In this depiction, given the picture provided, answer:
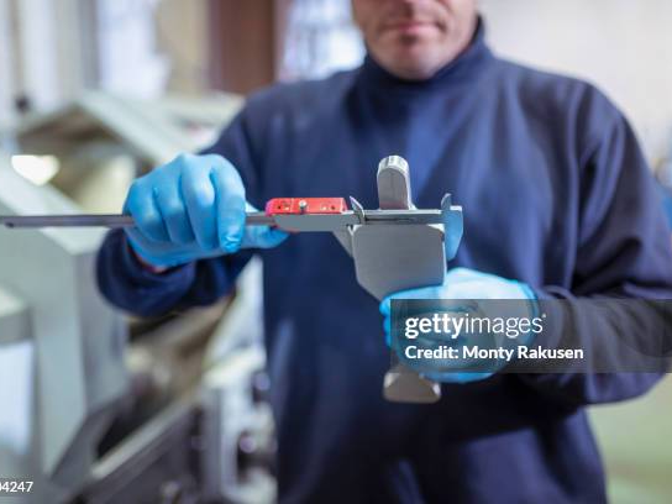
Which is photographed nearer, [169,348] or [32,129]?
[32,129]

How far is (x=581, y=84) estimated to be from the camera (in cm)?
70

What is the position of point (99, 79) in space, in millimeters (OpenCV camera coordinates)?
(-775, -564, 1717)

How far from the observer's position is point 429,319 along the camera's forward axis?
0.42 meters

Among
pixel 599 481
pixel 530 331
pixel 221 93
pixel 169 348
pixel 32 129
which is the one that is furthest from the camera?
pixel 221 93

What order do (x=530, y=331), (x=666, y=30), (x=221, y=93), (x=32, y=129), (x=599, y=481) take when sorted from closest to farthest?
(x=530, y=331) → (x=599, y=481) → (x=32, y=129) → (x=666, y=30) → (x=221, y=93)

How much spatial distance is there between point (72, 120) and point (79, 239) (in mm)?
660

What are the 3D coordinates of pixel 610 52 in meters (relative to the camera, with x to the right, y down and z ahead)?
(0.93, -0.68, 1.83)

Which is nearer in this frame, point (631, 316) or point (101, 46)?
point (631, 316)

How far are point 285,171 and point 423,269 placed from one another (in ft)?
1.18

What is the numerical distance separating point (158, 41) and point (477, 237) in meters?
1.85

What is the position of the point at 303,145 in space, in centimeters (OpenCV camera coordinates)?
(-5, -15, 75)

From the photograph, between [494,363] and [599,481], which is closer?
[494,363]

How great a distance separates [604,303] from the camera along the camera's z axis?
0.46 metres

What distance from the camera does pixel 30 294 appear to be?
2.01ft

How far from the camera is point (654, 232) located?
63 centimetres

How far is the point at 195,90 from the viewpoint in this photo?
2253 mm

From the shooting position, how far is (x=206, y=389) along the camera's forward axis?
1178mm

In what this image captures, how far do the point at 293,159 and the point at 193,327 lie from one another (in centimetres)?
88

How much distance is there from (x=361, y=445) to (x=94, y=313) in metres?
0.39

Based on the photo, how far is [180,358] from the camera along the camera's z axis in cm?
142

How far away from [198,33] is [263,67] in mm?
344

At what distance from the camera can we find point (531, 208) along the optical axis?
24.7 inches
